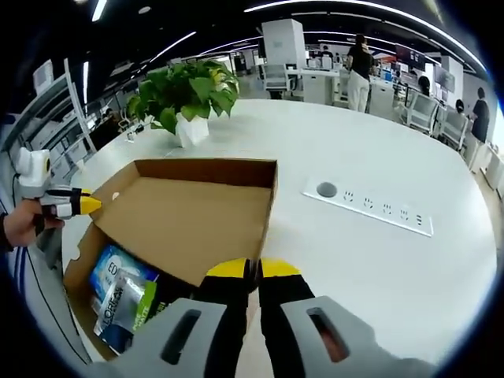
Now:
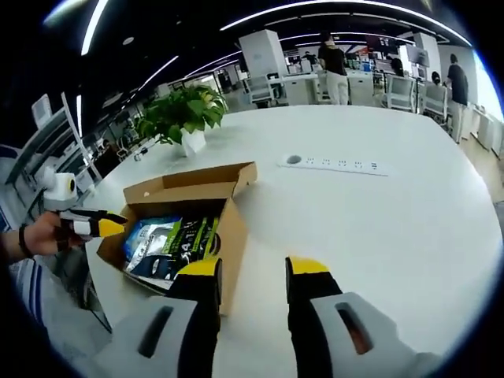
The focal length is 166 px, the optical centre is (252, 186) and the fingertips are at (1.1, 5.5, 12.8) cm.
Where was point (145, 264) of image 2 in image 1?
[114, 333]
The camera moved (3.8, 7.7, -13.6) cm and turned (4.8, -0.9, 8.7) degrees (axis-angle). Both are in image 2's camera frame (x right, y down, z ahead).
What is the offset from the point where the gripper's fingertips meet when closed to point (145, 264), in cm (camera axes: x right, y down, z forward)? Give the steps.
In image 1: (114, 333)
Lens distortion: too large to triangulate
Depth ≈ 19.9 cm
Right of the camera ≈ -16.8 cm
Down from the camera ≈ 12.4 cm
From the fingertips = (right, down, depth) − fingertips = (-16.8, 12.4, 19.9) − (1.1, 5.5, 12.8) = (-17.9, 6.9, 7.1) cm
Is that point where the fingertips would close? no
